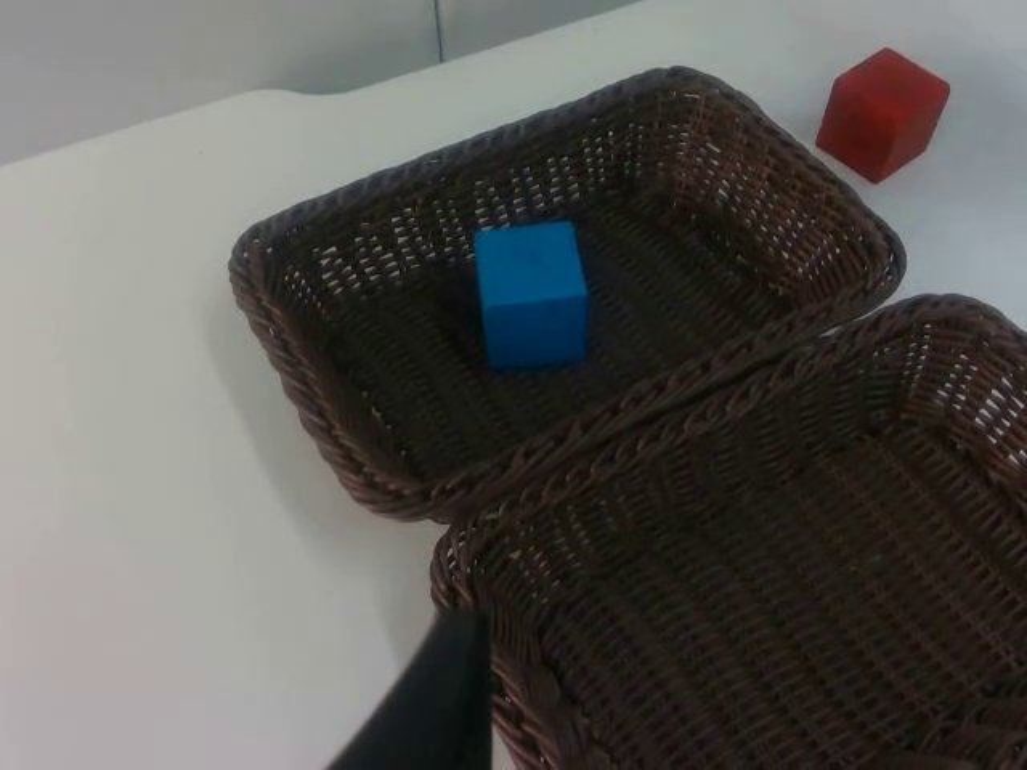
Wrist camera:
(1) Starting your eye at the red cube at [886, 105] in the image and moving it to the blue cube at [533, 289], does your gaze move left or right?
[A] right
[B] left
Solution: B
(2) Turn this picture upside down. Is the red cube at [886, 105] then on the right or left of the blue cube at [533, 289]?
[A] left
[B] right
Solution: A
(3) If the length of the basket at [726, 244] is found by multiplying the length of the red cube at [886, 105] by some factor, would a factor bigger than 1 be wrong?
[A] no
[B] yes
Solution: A
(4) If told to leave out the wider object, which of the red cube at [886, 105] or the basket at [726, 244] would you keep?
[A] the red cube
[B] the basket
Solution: A
